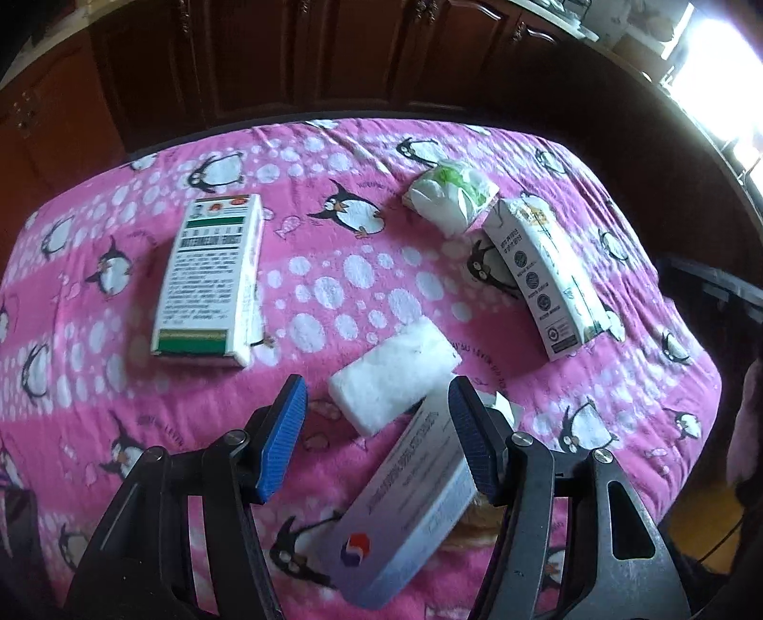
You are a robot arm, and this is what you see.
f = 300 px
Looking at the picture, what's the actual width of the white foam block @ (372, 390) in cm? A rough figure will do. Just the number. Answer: 3
